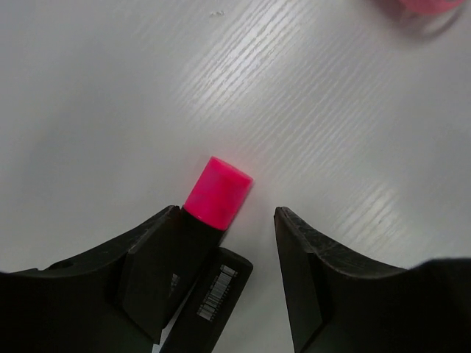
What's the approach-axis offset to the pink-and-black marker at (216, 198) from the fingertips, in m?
about 0.007 metres
